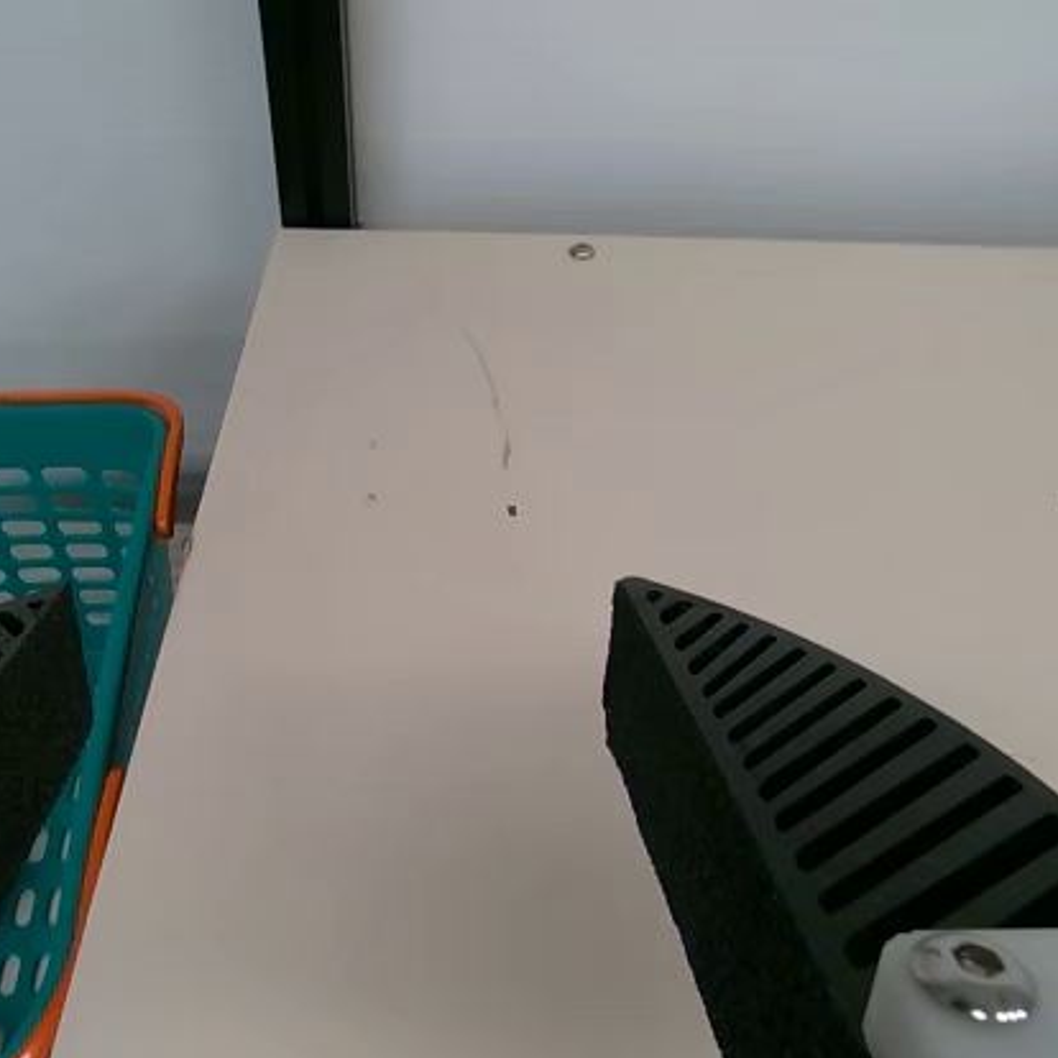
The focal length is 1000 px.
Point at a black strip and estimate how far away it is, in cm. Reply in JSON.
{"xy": [320, 44], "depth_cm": 49.4}
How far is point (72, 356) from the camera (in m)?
0.686
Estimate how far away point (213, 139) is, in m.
0.570
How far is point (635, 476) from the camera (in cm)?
42.3
